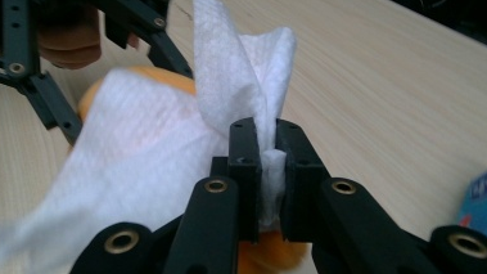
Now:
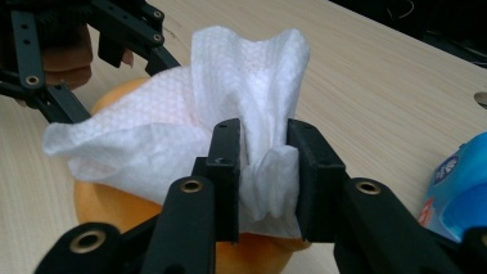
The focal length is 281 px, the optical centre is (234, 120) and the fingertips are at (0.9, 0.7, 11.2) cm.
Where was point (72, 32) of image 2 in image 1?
[79, 9]
